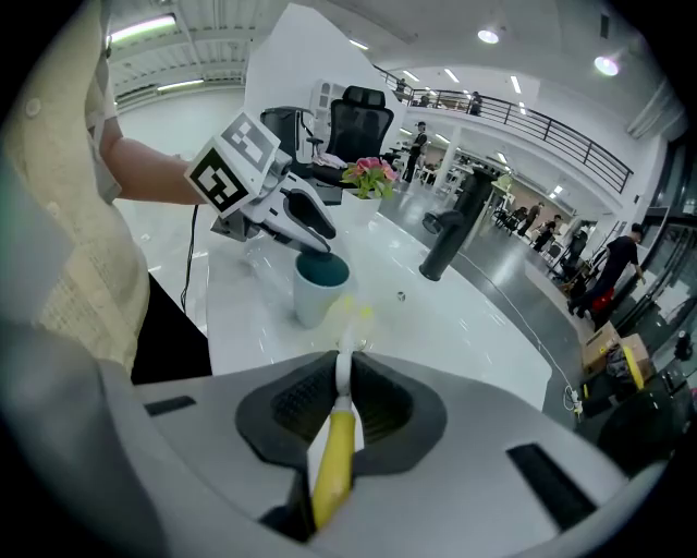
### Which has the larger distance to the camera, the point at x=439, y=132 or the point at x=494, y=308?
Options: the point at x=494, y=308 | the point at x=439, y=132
the point at x=439, y=132

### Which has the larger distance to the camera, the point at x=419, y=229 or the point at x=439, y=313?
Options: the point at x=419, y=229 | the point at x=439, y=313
the point at x=419, y=229

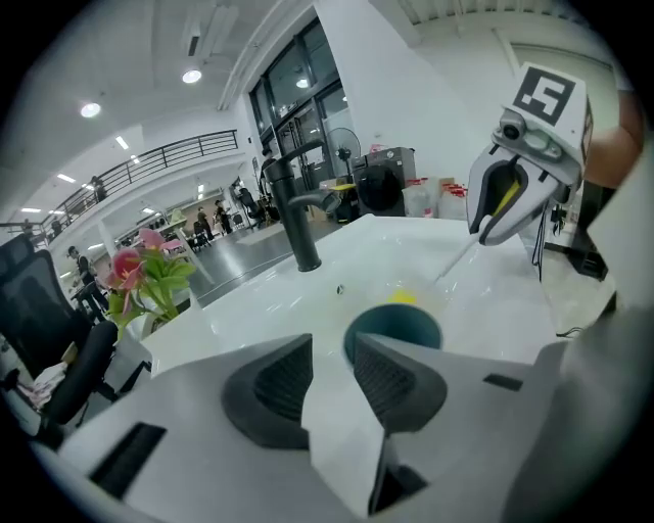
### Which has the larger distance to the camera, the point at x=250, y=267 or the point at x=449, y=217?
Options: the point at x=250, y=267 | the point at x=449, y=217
the point at x=250, y=267

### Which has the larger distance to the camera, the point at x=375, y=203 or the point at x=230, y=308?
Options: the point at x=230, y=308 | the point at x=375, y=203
the point at x=375, y=203

